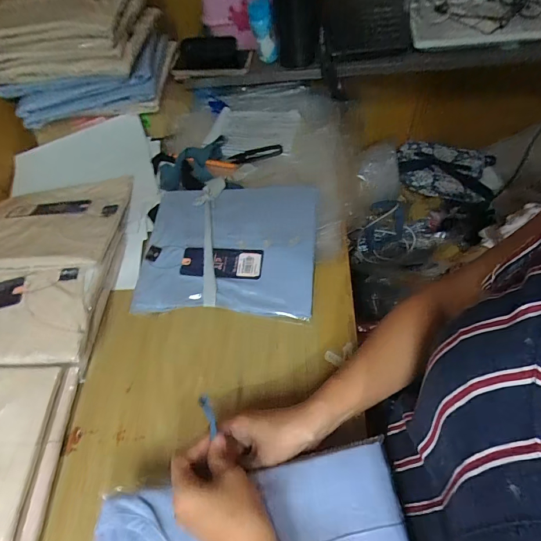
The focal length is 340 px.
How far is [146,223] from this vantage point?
1.822 feet

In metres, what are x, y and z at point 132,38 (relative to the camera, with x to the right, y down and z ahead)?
(-0.232, -0.388, 0.570)

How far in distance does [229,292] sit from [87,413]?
23.1 cm

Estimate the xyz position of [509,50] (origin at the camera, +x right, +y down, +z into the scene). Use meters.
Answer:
(0.447, -0.410, 0.636)

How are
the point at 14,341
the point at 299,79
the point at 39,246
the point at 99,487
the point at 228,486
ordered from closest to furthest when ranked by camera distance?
1. the point at 228,486
2. the point at 99,487
3. the point at 14,341
4. the point at 39,246
5. the point at 299,79

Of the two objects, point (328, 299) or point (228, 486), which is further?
point (328, 299)

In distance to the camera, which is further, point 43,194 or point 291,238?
point 43,194

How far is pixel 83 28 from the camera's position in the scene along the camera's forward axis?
0.518 m

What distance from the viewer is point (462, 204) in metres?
0.992

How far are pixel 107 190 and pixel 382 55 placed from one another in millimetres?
566

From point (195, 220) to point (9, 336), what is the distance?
28.4cm

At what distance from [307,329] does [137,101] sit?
515 mm

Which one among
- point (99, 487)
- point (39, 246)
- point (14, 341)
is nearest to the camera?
point (99, 487)

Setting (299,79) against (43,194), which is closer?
(43,194)

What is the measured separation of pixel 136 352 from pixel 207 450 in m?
0.205

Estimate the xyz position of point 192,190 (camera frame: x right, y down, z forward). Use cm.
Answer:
(-12.9, -13.2, 56.3)

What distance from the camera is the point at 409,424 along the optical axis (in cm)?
29.7

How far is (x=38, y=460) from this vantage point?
0.378 m

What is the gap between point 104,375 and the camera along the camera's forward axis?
1.472 ft

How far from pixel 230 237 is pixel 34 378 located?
0.303 metres

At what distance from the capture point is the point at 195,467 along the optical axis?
0.955 feet

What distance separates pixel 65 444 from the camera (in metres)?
0.409

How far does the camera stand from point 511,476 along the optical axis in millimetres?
176
